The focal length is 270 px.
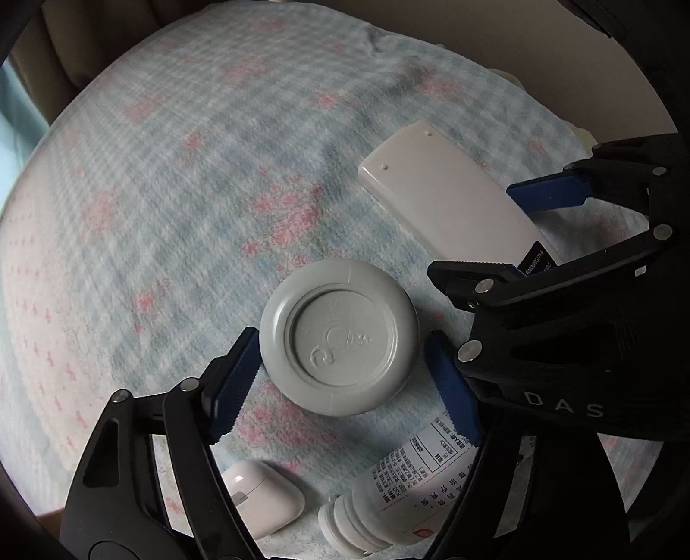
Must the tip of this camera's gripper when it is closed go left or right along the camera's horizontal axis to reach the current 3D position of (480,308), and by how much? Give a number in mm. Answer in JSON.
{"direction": "right", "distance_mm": 50}

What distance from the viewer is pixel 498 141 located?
0.498ft

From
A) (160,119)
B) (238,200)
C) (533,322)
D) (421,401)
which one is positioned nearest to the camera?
(533,322)

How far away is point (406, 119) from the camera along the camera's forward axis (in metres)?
0.154

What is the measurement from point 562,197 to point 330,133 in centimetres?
13.8

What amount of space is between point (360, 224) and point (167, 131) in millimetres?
172

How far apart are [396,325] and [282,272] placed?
6.8 cm

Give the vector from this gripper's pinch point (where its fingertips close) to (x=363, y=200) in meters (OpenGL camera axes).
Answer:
(0.011, 0.069, -0.008)

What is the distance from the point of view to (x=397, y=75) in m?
0.169

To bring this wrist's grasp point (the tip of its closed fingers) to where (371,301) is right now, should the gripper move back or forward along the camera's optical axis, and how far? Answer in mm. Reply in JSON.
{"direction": "back", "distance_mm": 48}

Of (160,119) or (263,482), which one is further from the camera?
(160,119)

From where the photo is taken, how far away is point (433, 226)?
0.125 m

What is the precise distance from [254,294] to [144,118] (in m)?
0.208

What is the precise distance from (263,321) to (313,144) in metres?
0.112

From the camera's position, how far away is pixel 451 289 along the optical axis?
0.337 ft

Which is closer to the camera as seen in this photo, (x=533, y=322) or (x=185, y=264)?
(x=533, y=322)

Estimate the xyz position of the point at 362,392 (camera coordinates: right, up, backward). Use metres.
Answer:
(0.006, -0.040, -0.076)

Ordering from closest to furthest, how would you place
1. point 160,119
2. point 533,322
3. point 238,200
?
point 533,322 < point 238,200 < point 160,119

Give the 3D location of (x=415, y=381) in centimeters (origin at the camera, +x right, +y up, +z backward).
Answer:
(3.4, -5.6, -11.6)

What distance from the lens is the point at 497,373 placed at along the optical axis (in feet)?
0.197

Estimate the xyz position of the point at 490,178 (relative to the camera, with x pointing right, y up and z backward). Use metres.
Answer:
(0.083, 0.049, -0.129)

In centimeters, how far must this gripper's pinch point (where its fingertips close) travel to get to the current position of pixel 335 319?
5.2

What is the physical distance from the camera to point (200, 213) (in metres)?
0.135

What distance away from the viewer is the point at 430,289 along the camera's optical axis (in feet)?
0.416

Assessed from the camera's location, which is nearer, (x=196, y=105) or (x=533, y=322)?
(x=533, y=322)

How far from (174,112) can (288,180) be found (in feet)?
0.460

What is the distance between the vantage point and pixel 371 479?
90 millimetres
